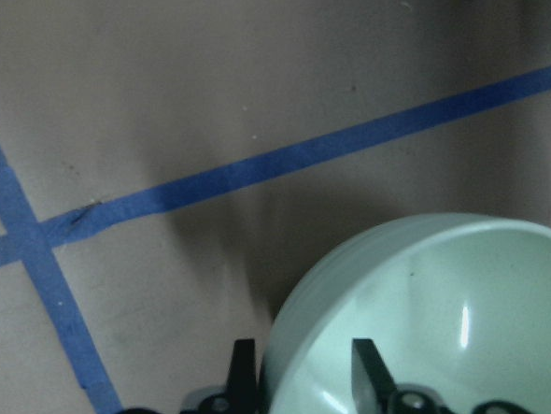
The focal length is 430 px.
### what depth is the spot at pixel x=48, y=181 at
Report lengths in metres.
~0.140 metres

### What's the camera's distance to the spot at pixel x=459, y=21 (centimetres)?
~16.6 centimetres

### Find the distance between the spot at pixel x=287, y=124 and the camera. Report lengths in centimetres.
~15.8 centimetres

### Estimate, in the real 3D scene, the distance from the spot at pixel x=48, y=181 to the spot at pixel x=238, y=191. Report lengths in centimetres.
~6.3 centimetres

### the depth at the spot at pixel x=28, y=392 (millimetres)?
~160 millimetres

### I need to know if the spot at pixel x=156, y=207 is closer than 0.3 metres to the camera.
yep

